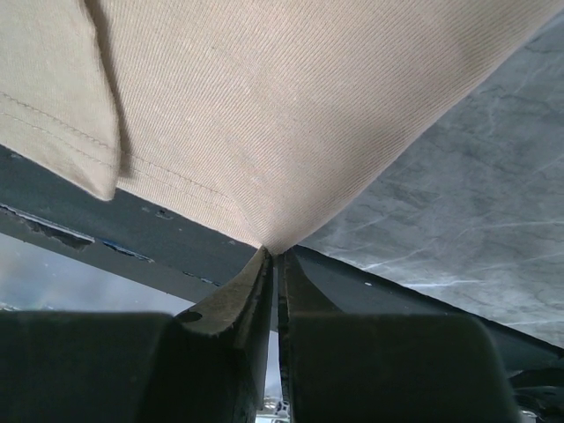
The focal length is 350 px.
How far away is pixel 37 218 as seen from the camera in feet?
0.623

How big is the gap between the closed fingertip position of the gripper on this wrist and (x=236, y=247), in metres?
0.025

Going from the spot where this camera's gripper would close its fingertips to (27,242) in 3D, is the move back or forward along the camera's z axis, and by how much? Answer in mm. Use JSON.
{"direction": "forward", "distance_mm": 83}

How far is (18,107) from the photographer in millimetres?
118

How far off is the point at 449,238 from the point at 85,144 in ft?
0.437

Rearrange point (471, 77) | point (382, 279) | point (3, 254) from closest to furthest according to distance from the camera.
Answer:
point (471, 77) → point (382, 279) → point (3, 254)

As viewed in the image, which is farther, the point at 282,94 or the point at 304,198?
the point at 304,198

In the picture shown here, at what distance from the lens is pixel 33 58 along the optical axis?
99mm

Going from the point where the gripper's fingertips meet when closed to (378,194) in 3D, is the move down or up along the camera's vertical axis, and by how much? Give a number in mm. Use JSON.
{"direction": "up", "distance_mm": 24}

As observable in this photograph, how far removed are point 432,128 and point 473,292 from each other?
0.299ft

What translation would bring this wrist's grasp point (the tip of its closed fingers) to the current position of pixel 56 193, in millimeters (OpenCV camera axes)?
(-108, -27, 18)

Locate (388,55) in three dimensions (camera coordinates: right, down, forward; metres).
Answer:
(0.021, -0.033, 0.074)

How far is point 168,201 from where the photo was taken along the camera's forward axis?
142 mm

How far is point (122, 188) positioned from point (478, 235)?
13.7cm

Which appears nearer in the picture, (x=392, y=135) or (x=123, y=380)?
(x=123, y=380)

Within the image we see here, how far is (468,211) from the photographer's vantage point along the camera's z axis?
4.27 inches

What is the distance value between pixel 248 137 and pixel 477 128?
0.062 m

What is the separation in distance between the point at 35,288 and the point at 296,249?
340 mm

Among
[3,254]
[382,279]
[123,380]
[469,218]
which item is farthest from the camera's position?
[3,254]

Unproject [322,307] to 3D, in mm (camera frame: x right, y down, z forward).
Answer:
(8, 23, 81)

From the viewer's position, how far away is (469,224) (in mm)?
113

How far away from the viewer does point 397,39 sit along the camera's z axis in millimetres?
71

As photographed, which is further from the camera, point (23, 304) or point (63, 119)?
point (23, 304)

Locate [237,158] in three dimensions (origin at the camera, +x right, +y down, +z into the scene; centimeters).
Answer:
(-1.7, -1.7, 11.2)

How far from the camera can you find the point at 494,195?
100 millimetres

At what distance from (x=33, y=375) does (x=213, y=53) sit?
0.253ft

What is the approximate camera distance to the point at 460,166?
9.5 centimetres
